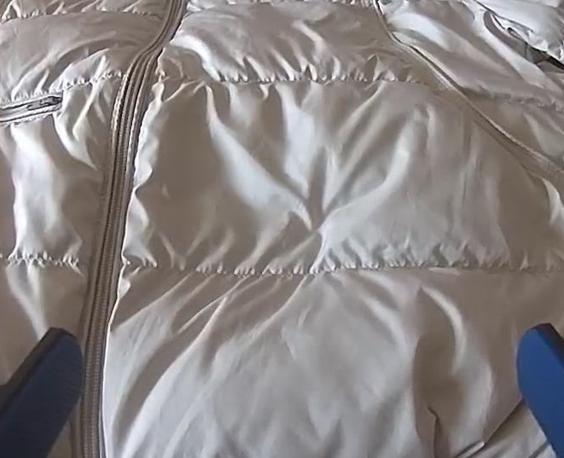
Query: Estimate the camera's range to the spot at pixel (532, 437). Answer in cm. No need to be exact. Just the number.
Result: 17
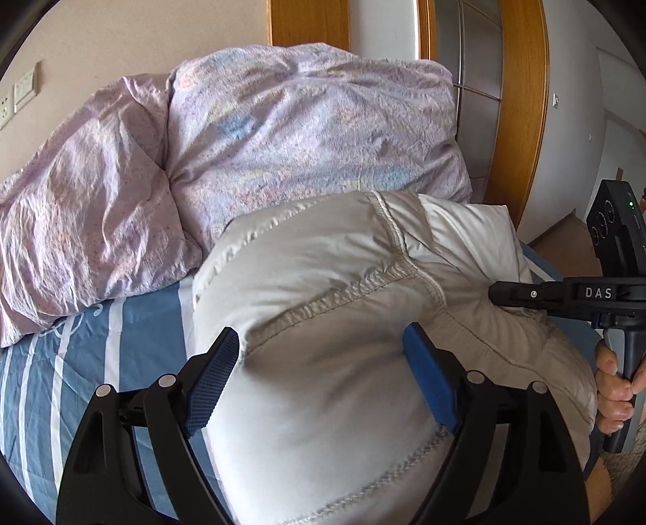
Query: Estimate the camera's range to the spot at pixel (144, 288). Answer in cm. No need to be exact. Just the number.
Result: 30
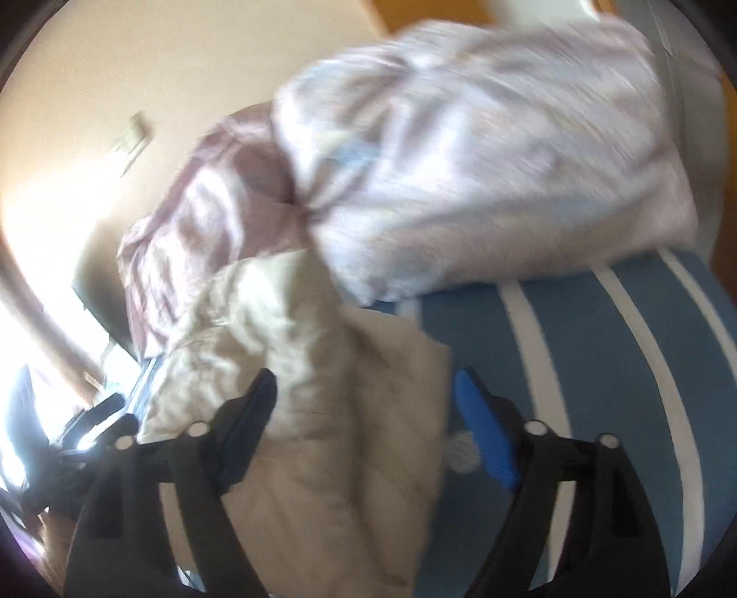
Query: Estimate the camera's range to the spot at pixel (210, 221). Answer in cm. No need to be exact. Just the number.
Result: 40
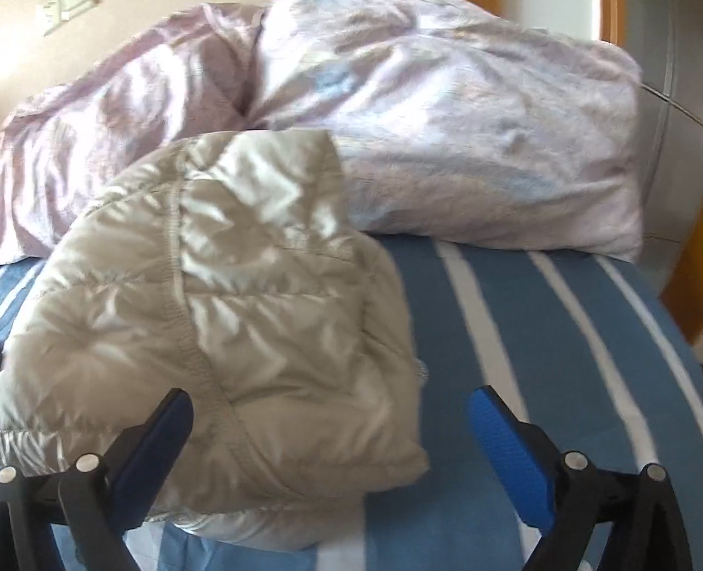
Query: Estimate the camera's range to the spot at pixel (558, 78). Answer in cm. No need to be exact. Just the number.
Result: 30
